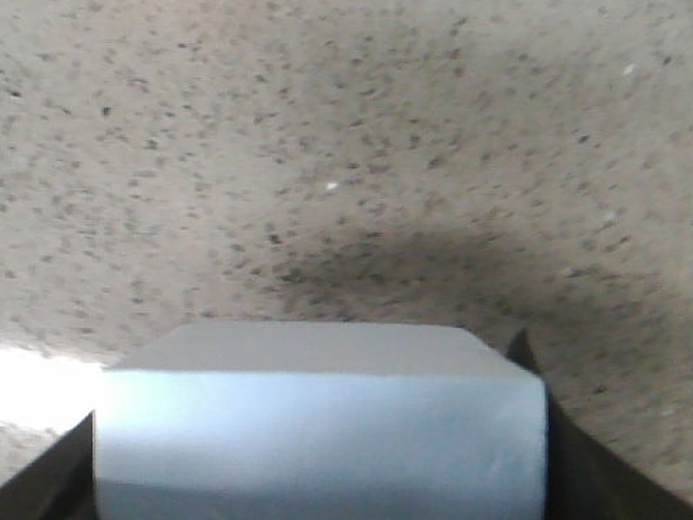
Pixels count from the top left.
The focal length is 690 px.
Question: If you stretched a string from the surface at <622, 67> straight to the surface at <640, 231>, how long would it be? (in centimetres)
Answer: 4.8 centimetres

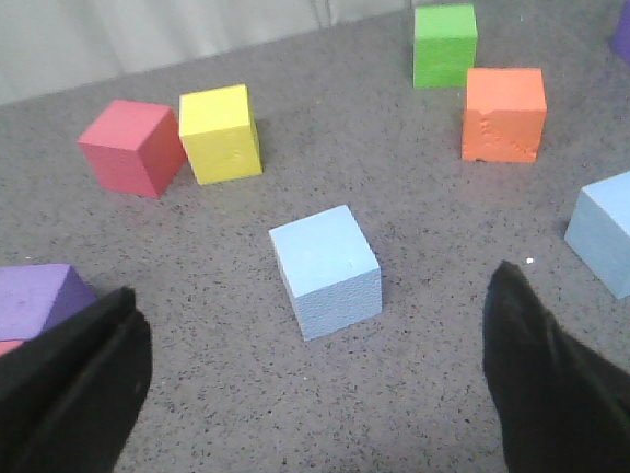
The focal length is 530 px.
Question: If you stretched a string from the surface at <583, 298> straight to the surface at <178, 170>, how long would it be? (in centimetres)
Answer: 36.4 centimetres

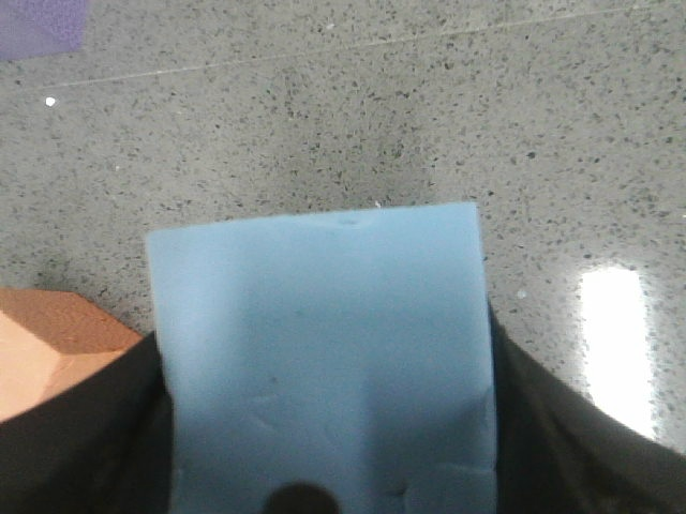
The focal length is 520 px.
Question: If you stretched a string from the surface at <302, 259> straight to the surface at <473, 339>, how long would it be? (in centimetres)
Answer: 3.3 centimetres

